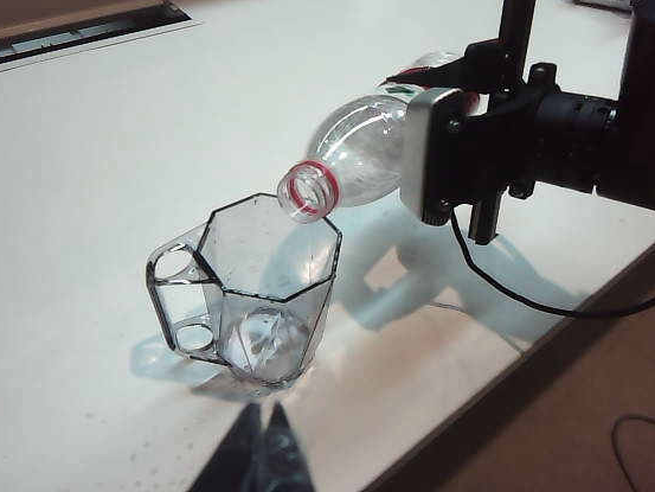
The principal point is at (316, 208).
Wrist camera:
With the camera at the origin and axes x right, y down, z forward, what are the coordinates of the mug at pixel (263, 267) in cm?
(-3.4, 3.7, 34.0)

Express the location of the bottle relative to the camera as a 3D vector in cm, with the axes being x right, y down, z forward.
(1.9, -2.3, 31.0)

